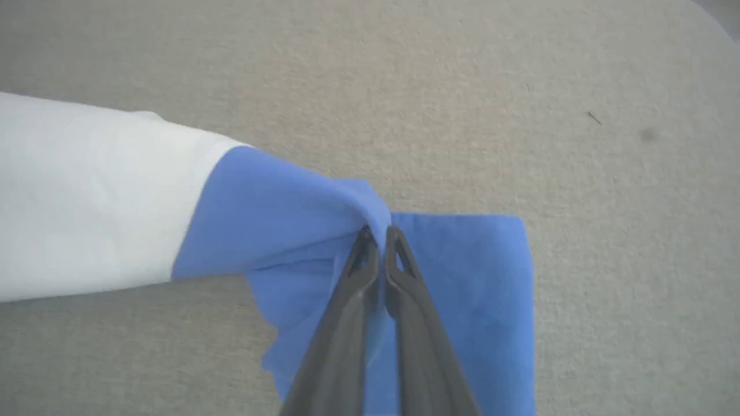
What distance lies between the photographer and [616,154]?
198 mm

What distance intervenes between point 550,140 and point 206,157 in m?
0.21

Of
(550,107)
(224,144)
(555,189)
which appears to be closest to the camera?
(224,144)

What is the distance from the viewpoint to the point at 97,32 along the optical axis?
237 millimetres

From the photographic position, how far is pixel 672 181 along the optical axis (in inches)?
7.64

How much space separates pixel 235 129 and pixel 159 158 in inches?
2.99

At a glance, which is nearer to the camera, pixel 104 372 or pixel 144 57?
pixel 104 372

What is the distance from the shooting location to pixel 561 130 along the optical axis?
202 millimetres

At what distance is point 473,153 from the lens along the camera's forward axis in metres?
0.19

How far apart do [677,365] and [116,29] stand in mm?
483

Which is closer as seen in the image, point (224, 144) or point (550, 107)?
point (224, 144)

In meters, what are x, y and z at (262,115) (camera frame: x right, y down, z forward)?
(-0.077, -0.065, 0.202)

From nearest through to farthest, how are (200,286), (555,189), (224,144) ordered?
(224,144) < (200,286) < (555,189)

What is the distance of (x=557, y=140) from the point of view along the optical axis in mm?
199

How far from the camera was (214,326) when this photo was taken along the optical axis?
15.9 cm

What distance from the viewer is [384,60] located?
220 millimetres

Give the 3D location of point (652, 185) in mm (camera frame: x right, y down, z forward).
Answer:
(196, -15, 192)

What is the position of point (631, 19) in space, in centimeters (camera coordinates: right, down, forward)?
(24.0, -17.3, 24.9)

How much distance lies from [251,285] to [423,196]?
11.5cm

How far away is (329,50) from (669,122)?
0.886 feet

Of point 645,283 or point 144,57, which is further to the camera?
point 144,57

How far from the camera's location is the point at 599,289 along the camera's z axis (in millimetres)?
170
